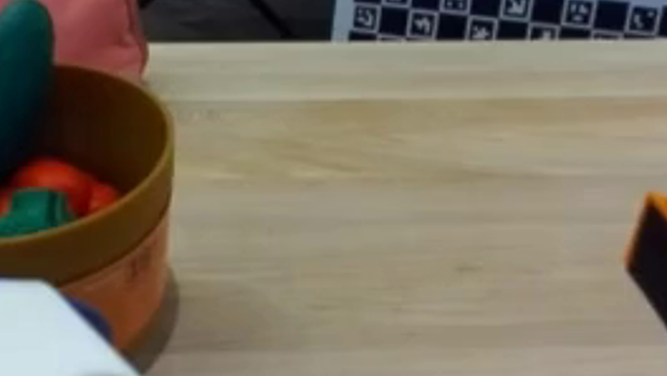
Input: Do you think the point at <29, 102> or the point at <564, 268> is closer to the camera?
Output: The point at <29, 102> is in front.
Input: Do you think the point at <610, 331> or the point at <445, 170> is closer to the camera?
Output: The point at <610, 331> is in front.
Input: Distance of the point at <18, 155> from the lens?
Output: I'd say 42.6cm.
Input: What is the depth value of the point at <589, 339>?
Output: 43.9cm.
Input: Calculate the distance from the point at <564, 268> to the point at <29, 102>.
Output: They're about 27.6cm apart.
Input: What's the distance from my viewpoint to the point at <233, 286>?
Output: 44.9cm, roughly.
